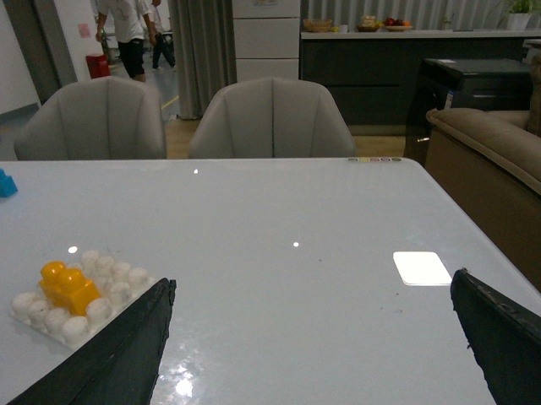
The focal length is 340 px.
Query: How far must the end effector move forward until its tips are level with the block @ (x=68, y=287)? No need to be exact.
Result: 21 cm forward.
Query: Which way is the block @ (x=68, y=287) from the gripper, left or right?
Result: The answer is left.
